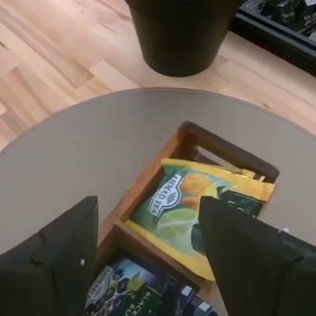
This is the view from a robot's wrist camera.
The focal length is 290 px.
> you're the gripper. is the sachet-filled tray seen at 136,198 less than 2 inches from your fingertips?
no
